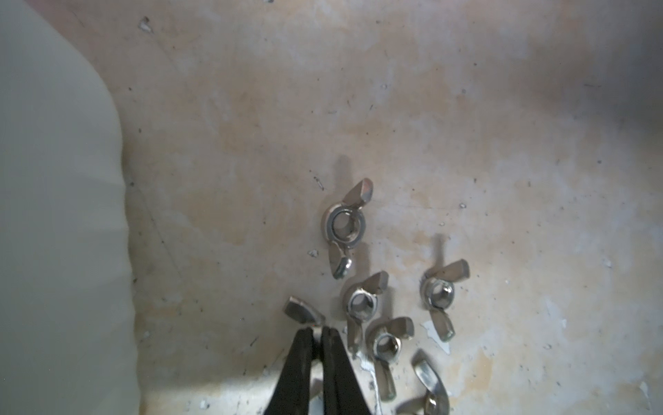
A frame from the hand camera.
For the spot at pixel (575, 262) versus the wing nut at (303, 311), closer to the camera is the wing nut at (303, 311).
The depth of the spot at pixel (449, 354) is 11.9 cm.
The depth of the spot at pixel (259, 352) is 10.4 cm.
